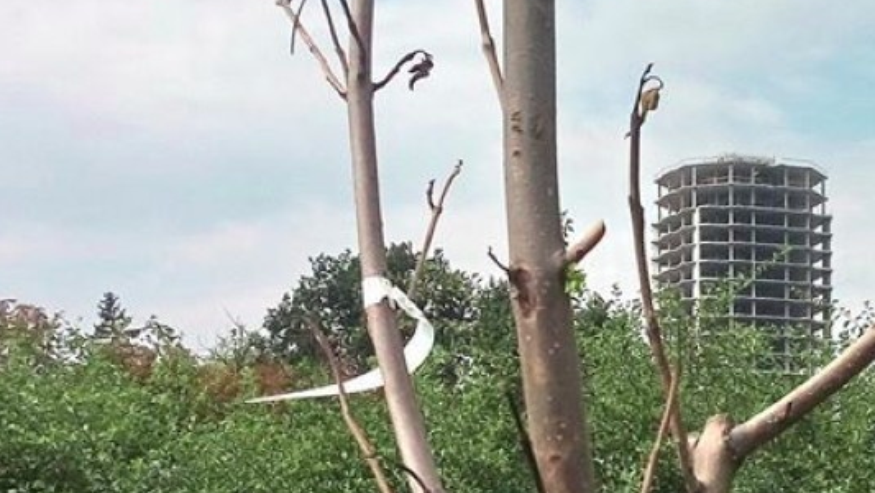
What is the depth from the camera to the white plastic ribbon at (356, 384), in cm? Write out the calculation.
Edge pixels: (387, 277), (261, 404)
Physical size across the view ≈ 15.4 cm
Apparent size = sqrt((387 - 261)^2 + (404 - 277)^2) = 179 px
Focal length ≈ 1700 px
Depth = focal length * physical size / apparent size = 1700 * 15.4 / 179 = 146.3 cm
